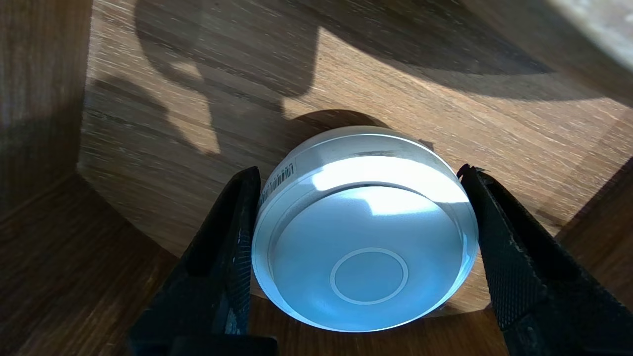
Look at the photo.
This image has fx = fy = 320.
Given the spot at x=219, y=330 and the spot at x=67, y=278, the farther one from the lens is the spot at x=67, y=278.
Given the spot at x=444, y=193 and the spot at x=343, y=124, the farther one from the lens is the spot at x=343, y=124.
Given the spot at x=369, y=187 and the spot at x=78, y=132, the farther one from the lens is the spot at x=78, y=132.
